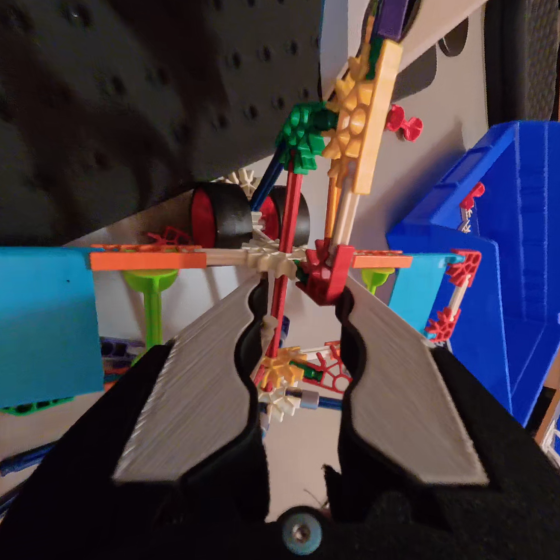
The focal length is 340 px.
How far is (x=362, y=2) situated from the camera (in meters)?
0.126

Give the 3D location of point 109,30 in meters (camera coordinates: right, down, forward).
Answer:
(-0.068, -0.099, 0.156)

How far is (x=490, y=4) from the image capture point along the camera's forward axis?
38.8 cm

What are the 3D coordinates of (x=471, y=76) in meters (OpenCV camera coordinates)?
(0.216, -0.223, 0.393)

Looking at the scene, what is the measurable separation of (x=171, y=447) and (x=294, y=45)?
0.225 meters

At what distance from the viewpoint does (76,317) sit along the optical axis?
12.5 centimetres

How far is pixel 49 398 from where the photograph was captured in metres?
0.131

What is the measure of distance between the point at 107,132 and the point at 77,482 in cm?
14.2

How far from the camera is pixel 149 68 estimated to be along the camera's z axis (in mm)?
167

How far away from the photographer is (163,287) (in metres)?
0.135

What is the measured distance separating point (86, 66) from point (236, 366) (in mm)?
140

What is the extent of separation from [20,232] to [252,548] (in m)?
0.146

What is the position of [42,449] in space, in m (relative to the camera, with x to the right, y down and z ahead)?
(-0.111, 0.082, 0.165)

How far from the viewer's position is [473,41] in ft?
1.264

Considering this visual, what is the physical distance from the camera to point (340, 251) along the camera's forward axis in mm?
112

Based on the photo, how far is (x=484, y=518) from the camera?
0.051m

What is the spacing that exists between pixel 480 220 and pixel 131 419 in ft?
1.593
